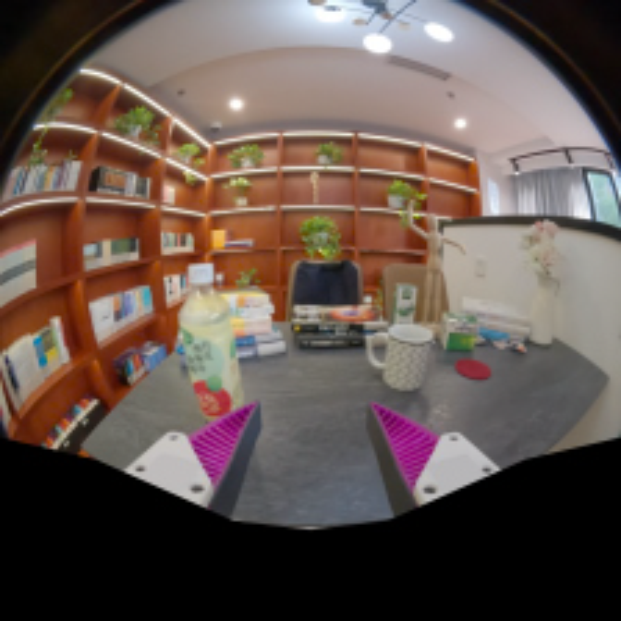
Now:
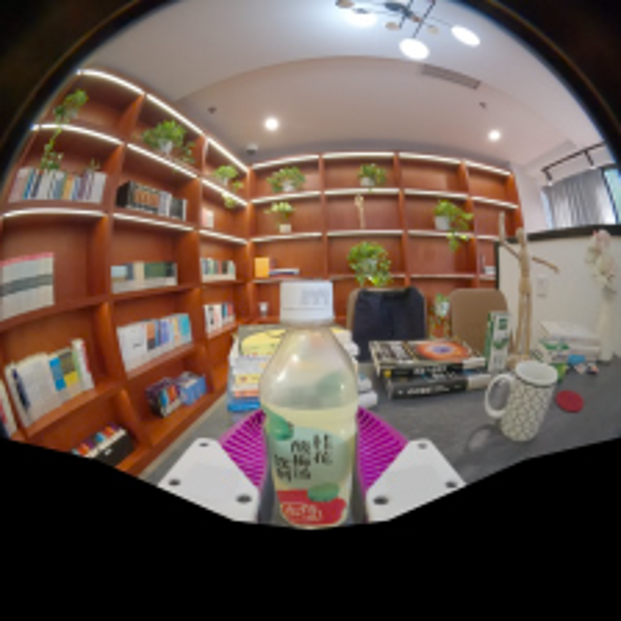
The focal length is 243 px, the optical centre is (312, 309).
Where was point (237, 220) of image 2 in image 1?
[196, 194]
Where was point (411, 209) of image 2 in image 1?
[365, 187]
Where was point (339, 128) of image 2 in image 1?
[301, 109]
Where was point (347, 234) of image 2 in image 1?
[301, 208]
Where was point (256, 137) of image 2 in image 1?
[220, 116]
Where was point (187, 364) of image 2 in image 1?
[149, 334]
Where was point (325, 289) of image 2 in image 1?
[210, 269]
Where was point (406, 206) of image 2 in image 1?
[360, 184]
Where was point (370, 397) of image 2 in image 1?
[279, 345]
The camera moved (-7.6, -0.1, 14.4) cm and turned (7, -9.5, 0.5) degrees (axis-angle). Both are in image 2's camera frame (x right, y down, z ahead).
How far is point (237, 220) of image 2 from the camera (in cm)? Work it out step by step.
In image 1: (196, 194)
Lens distortion: too large to triangulate
Depth ~ 259.5 cm
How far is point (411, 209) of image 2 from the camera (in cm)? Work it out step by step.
In image 1: (365, 187)
Lens distortion: too large to triangulate
Depth ~ 224.8 cm
